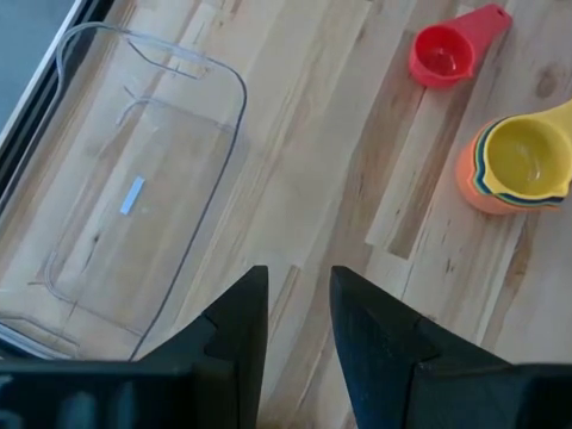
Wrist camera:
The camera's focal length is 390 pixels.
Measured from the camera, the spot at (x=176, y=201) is thirty-nine centimetres away.
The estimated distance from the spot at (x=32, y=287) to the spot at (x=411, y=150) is forty-one centimetres.
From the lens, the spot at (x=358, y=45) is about forty-two centimetres away.
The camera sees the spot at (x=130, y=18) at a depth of forty-three centimetres.
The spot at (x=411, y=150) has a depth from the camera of forty centimetres.
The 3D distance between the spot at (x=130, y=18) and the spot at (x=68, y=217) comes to twenty-four centimetres.
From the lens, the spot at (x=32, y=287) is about thirty-eight centimetres away.
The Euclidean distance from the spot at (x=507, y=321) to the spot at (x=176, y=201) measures thirty-four centimetres.
